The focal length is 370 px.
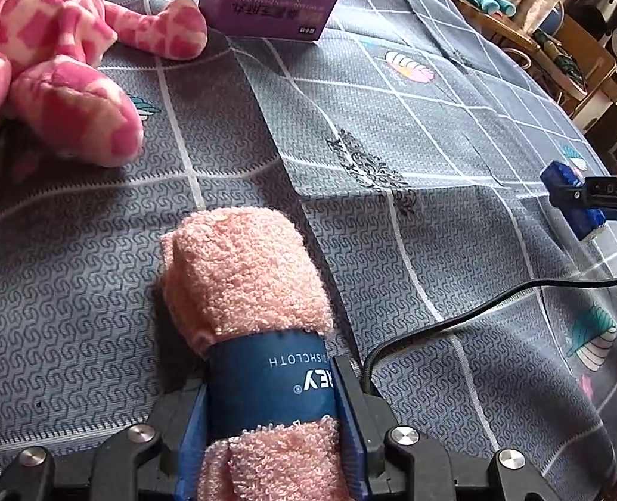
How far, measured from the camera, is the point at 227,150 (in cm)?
18.0

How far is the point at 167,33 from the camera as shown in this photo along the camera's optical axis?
194 mm

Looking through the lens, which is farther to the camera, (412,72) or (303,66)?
(412,72)

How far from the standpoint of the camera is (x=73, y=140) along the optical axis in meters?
0.120

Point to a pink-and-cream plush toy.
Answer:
[17,50]

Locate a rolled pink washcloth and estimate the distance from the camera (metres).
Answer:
(244,270), 0.109 metres

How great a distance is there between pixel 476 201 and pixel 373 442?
0.203 m

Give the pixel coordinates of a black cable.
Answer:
(476,311)

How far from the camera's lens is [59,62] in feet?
0.366

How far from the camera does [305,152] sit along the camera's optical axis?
0.189 m

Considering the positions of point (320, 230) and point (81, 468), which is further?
point (320, 230)

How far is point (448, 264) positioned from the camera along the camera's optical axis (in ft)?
0.636

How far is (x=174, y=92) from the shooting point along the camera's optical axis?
0.641 feet

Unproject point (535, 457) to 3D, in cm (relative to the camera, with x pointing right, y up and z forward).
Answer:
(12.7, -10.8, 14.7)

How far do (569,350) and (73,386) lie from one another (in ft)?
0.933

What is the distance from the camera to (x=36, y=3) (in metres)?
0.100

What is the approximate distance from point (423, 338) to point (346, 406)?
0.079 m

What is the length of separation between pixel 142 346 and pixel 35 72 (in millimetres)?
122

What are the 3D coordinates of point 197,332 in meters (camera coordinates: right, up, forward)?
(-0.033, -0.025, 0.105)

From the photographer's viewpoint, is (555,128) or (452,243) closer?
(452,243)
